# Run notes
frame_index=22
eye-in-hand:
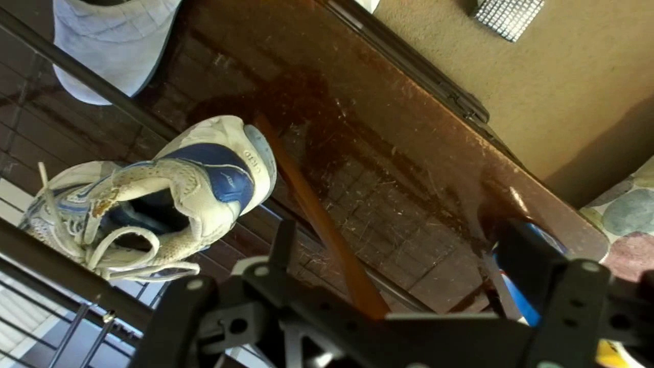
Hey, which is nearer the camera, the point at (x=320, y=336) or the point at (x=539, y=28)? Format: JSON {"value": "point at (x=320, y=336)"}
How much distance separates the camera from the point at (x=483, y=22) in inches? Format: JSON {"value_in": 37.7}
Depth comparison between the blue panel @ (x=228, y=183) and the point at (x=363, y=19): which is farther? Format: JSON {"value": "point at (x=363, y=19)"}
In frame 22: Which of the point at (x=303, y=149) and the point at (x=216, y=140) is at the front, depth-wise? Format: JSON {"value": "point at (x=216, y=140)"}
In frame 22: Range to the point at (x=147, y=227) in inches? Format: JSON {"value_in": 11.2}
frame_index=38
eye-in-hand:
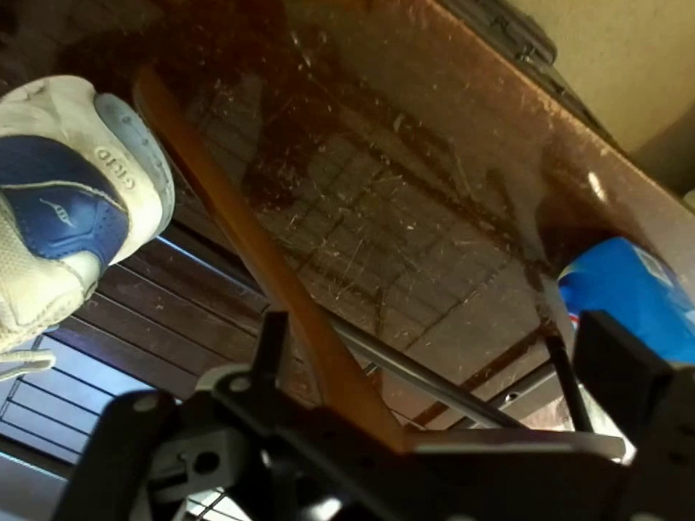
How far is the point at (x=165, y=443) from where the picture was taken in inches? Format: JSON {"value_in": 3.9}
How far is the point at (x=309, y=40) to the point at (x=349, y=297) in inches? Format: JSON {"value_in": 8.8}
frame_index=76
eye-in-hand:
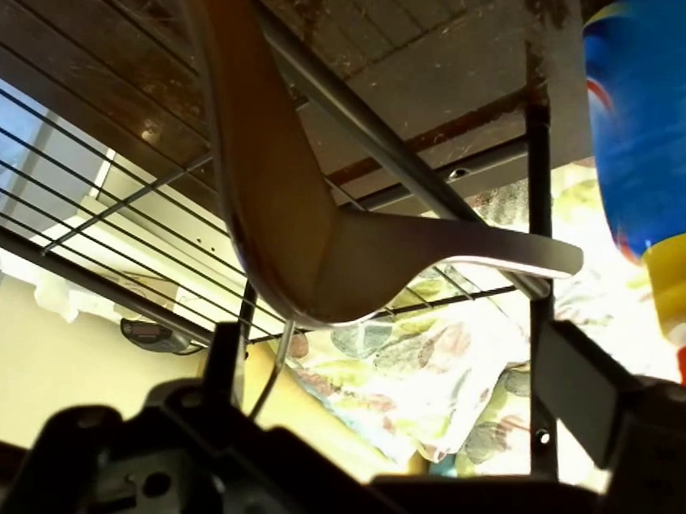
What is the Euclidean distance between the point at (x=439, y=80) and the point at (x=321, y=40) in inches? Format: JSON {"value_in": 3.3}
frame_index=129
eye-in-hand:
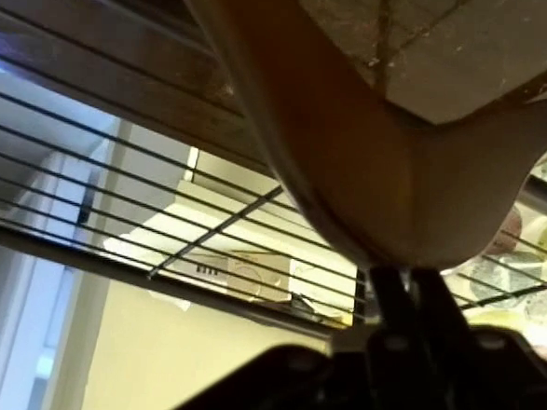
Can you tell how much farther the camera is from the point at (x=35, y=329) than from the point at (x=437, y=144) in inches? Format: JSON {"value_in": 89.2}
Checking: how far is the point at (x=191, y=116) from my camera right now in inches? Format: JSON {"value_in": 20.7}
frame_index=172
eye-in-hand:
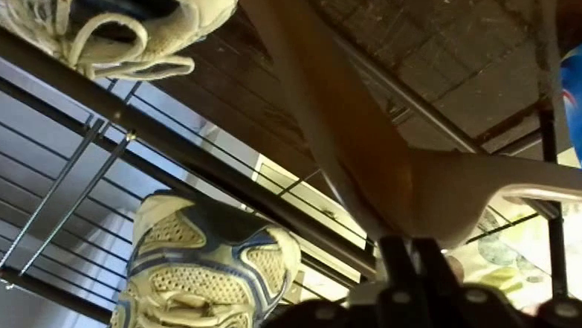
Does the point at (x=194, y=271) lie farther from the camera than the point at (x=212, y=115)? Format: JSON {"value": false}
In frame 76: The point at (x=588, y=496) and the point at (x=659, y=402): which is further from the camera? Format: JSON {"value": "point at (x=659, y=402)"}
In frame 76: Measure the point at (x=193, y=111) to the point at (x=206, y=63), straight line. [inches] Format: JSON {"value_in": 11.2}
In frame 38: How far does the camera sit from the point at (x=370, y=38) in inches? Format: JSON {"value_in": 13.8}
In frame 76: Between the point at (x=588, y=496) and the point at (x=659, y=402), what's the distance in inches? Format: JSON {"value_in": 1.4}
